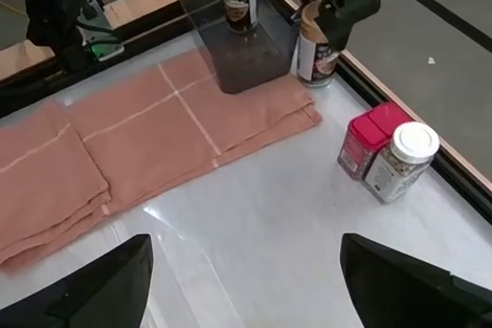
The spice jar @ (x=403, y=158) sits 357 mm from the camera.
Centering the tool tip on the spice jar @ (x=403, y=158) calls for a sideways translation of 184 mm to the right.
